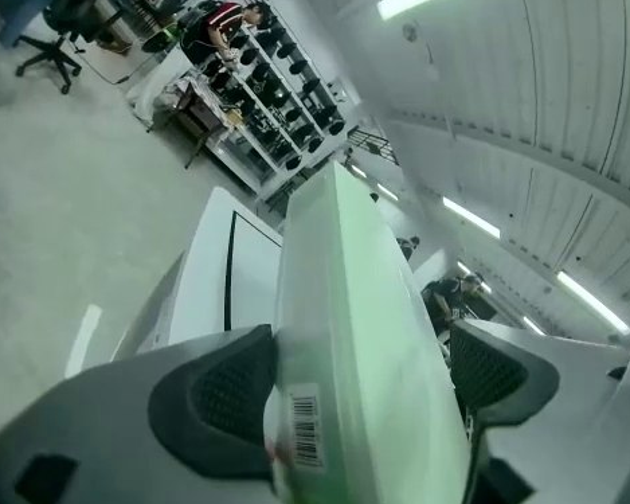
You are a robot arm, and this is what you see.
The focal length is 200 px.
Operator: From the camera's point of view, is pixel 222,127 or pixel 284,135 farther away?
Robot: Pixel 284,135
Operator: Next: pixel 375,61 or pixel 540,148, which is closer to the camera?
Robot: Pixel 540,148
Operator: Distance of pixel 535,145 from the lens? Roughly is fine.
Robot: 1.1 metres
